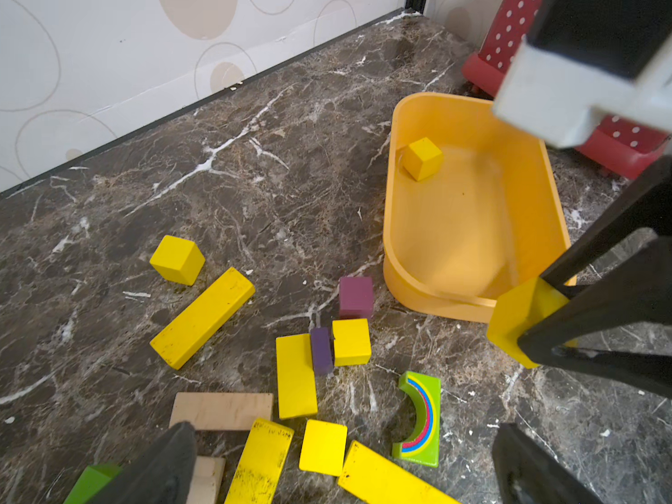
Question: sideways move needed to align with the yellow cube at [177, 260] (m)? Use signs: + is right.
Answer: -0.149

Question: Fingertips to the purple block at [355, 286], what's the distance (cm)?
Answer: 18.2

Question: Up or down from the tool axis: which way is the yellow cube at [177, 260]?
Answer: down

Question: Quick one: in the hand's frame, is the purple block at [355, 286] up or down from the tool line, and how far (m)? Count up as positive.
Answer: -0.051

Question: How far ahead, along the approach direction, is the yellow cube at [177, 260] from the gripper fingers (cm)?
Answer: 18.3

